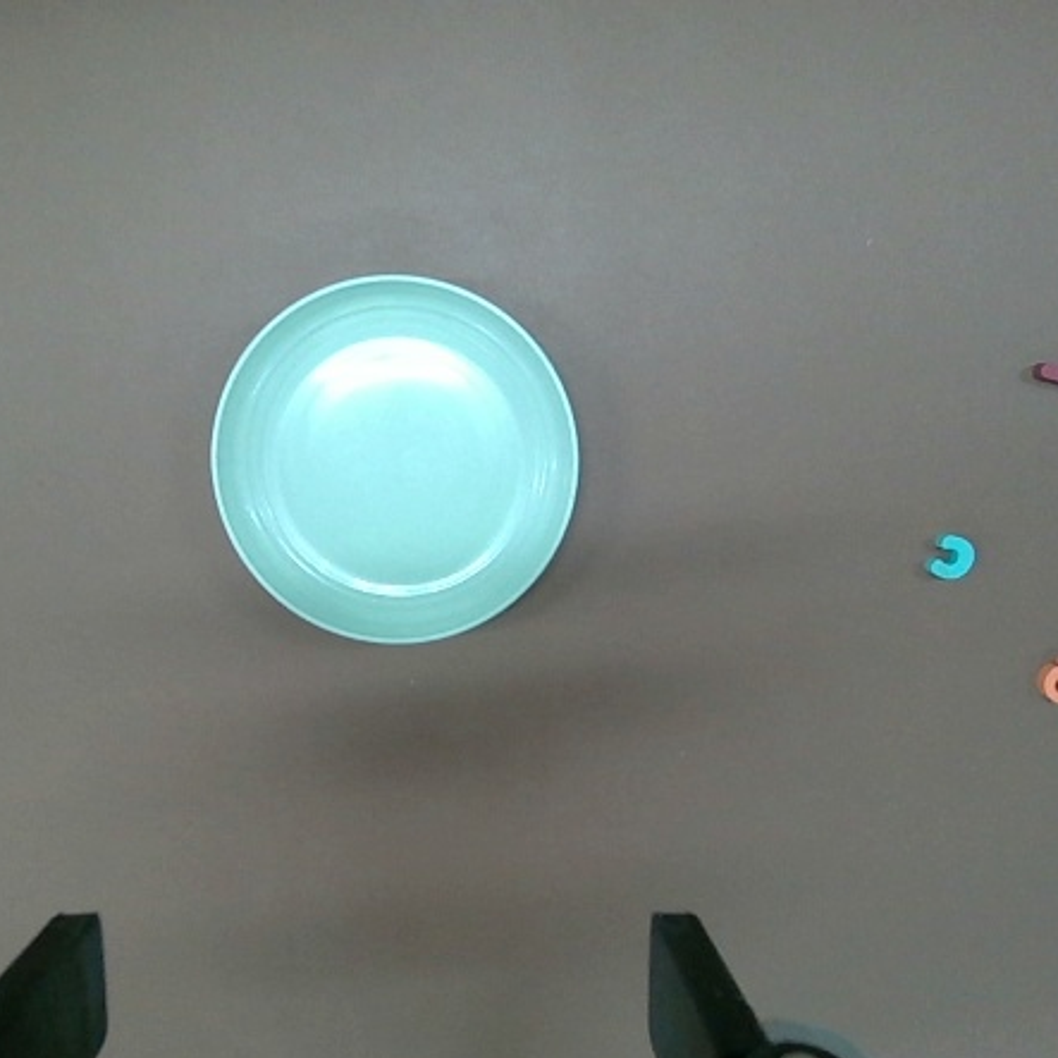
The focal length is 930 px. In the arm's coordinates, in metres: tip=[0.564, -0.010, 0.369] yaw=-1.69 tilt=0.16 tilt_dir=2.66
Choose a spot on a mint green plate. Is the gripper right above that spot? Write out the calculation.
Mint green plate: pixel (395, 440)
Where the gripper would land: (455, 543)
Offset right in the picture ≈ -0.032 m
Offset up in the picture ≈ 0.058 m
Picture right, in the arm's axes = (cos(yaw), sin(yaw)) = (cos(-1.69), sin(-1.69)) = (-0.119, -0.993)
Picture up, in the arm's axes = (-sin(yaw), cos(yaw)) = (0.993, -0.119)
Move = offset right × picture right + offset up × picture up = -0.032 × (-0.119, -0.993) + 0.058 × (0.993, -0.119) = (0.061, 0.025) m
Goal = tip + move = (0.564, -0.010) + (0.061, 0.025) = (0.625, 0.015) m
Length of the move = √(0.061² + 0.025²) = 0.066 m
Lined up (within 0.02 m)? 0.066 ≥ 0.02, so no
